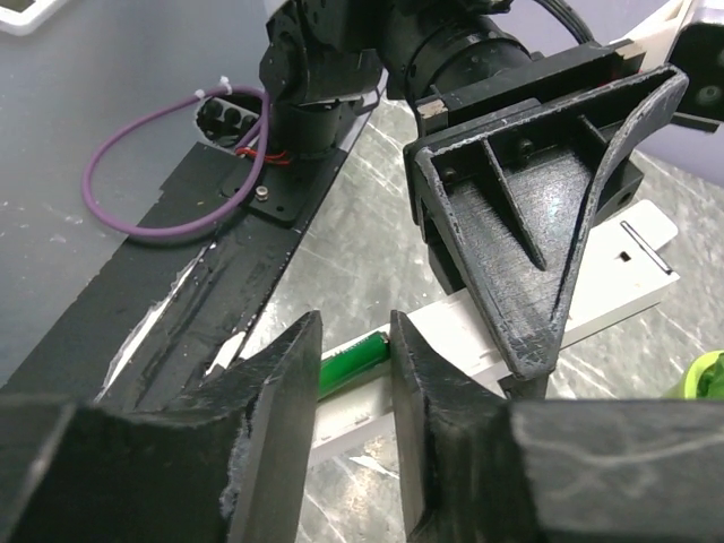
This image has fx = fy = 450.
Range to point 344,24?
Around 243 mm.
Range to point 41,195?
Around 346 mm.
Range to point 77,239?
Around 335 mm.
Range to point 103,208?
Around 354 mm.
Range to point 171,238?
Around 353 mm.
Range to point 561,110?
Around 154 mm.
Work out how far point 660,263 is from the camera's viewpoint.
I'd say 145 mm.
